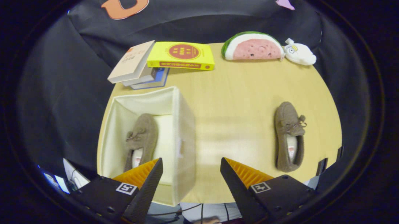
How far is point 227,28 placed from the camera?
20.09 inches

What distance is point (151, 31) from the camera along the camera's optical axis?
50.6 cm

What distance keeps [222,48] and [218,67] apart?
0.359 feet

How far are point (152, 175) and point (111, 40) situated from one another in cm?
93.8

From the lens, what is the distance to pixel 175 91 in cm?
22.7

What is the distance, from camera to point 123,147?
0.269 meters

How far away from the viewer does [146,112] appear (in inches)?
13.14

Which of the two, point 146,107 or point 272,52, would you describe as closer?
point 146,107

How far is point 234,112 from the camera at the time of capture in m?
0.363

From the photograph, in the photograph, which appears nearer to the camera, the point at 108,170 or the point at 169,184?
the point at 108,170

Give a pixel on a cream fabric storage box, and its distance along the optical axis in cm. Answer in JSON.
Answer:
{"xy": [184, 128], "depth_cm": 23.7}

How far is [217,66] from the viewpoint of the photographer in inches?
18.19

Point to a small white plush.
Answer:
[299, 53]

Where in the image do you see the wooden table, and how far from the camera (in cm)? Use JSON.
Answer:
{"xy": [235, 95], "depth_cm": 38.8}

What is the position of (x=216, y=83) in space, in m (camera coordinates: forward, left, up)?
(0.419, -0.064, 0.120)

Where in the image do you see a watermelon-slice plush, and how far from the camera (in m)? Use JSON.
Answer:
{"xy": [252, 47], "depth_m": 0.371}

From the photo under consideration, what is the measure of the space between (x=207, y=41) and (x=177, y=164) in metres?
0.757

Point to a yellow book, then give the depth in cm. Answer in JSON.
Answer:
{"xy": [182, 56], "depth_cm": 41.1}

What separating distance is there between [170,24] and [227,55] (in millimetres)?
426

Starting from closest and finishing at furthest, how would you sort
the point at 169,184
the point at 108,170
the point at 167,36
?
1. the point at 108,170
2. the point at 169,184
3. the point at 167,36

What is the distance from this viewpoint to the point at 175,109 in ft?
0.691

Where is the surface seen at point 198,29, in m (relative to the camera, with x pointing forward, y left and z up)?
(0.528, 0.001, 0.560)
